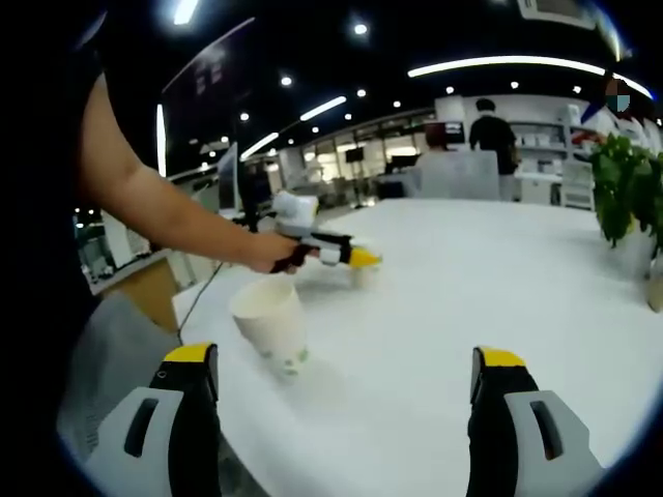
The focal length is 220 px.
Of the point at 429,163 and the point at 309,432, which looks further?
the point at 429,163

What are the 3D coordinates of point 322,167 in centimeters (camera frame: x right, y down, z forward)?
(-51.1, -215.8, 532.6)

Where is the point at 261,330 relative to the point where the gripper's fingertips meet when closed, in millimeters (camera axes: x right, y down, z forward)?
(-86, 18, 56)

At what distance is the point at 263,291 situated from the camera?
0.768ft

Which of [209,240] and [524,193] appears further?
[524,193]

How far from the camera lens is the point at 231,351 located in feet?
0.926

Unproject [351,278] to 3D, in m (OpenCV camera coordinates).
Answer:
(0.018, 0.052, 0.424)

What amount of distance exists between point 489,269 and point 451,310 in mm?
154

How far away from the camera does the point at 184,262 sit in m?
1.857

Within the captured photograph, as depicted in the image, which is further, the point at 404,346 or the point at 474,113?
the point at 474,113

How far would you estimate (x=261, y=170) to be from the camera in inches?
202.55

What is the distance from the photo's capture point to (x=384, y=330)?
284 millimetres

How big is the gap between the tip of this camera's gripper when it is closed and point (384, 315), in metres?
0.200

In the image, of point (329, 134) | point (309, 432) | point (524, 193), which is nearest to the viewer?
point (309, 432)

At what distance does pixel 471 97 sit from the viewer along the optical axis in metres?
3.430

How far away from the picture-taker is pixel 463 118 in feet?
12.256

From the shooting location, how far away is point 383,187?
4.709 m

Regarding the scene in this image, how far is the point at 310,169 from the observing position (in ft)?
17.417

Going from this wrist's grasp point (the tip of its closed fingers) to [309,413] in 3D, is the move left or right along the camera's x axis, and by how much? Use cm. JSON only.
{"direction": "left", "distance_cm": 4.6}

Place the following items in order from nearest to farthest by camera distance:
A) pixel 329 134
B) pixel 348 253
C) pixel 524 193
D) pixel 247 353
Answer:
pixel 247 353
pixel 348 253
pixel 524 193
pixel 329 134

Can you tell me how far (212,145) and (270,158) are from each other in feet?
5.290

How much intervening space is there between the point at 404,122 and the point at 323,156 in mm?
2276

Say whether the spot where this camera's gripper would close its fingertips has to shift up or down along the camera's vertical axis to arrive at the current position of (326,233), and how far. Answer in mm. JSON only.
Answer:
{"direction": "up", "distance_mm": 89}

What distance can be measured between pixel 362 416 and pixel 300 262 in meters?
0.281

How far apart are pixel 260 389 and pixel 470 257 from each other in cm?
46.2

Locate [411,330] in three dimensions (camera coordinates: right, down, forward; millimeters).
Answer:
(93, 107, 272)

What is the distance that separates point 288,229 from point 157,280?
72.56 inches
